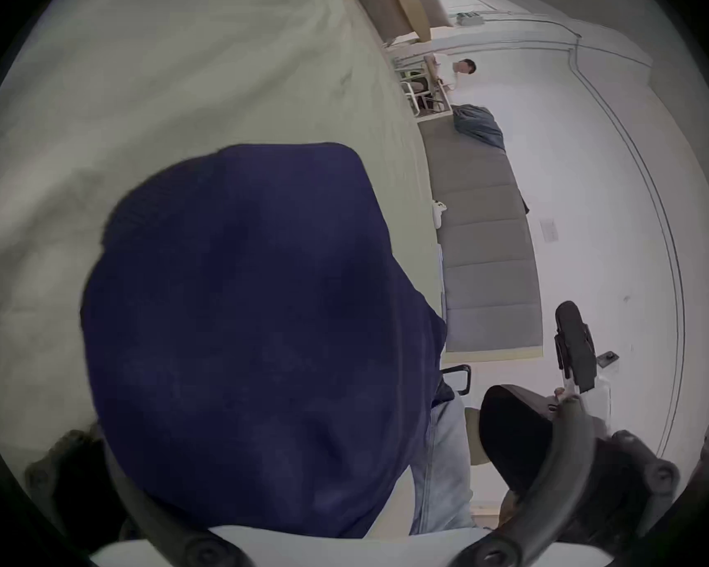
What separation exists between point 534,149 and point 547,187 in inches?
19.44

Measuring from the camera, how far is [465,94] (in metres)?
2.238

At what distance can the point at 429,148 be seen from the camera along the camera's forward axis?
37.26 inches

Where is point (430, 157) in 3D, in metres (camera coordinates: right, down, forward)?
(0.351, -0.579, 0.939)

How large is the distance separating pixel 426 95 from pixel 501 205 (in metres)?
2.225

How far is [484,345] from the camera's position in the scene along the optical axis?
0.743 meters

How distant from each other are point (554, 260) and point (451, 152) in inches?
62.57

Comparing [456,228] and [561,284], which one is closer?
[456,228]

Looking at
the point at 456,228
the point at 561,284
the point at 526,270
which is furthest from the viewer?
the point at 561,284

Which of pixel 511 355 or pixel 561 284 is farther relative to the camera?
pixel 561 284

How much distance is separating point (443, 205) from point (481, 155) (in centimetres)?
32.5

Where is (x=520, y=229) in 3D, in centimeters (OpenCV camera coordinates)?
(62.4, -20.0, 72.3)

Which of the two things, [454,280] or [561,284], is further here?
[561,284]

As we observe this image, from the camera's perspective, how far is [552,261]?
5.312 feet

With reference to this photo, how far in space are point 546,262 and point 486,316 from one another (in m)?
1.566

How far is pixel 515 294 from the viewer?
2.333ft

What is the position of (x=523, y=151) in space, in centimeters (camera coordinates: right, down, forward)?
(181.1, -141.4, 181.8)

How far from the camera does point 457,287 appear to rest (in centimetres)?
82.4

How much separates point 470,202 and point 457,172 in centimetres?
15.8

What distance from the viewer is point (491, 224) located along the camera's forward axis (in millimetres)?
782

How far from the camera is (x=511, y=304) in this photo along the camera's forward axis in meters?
0.716

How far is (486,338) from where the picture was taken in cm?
74.7

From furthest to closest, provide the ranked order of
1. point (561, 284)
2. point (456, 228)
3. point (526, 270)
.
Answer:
point (561, 284), point (456, 228), point (526, 270)
